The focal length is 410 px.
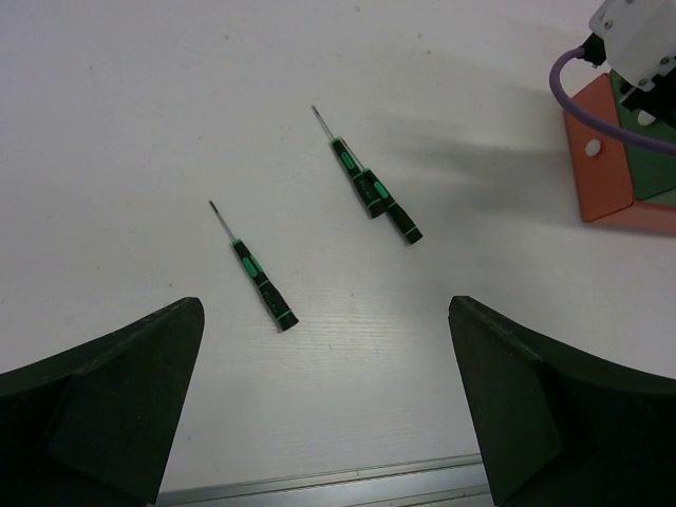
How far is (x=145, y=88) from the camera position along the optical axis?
40.6 centimetres

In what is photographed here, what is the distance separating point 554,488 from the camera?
8.0cm

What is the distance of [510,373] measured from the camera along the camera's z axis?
9.7 cm

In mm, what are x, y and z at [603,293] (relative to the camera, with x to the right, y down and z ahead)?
(334, 43, 519)

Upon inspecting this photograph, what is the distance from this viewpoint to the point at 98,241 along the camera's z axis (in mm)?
356

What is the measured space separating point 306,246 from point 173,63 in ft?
0.772

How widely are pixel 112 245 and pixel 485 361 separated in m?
0.346

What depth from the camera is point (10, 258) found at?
33.3 centimetres

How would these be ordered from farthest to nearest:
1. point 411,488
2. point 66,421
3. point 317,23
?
point 317,23
point 411,488
point 66,421

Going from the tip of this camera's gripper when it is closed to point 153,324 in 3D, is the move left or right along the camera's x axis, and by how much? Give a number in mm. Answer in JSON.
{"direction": "left", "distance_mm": 46}

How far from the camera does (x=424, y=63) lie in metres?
0.531

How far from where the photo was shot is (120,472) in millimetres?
95

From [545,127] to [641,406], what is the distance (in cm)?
60.3

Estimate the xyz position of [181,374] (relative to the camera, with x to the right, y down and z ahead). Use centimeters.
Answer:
(-5.0, 3.6, 13.0)

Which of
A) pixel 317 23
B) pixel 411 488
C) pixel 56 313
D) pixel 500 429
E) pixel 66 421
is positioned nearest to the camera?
pixel 66 421

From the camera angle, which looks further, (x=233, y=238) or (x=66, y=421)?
(x=233, y=238)

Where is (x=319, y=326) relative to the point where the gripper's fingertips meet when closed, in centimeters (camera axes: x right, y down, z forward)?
(-1.4, 4.8, 24.7)

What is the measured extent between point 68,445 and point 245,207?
34.2cm

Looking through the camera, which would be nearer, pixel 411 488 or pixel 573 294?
pixel 411 488

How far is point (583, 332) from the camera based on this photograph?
0.493 metres

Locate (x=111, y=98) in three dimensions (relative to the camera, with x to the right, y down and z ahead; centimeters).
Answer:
(-22.1, -15.4, 39.3)

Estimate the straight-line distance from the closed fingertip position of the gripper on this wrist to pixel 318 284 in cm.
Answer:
25.9

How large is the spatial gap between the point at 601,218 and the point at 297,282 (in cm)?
40.1

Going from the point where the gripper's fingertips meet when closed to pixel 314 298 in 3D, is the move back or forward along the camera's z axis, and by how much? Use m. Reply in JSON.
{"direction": "forward", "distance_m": 0.253}

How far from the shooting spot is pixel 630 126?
0.467 m

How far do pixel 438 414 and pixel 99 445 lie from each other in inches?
14.77
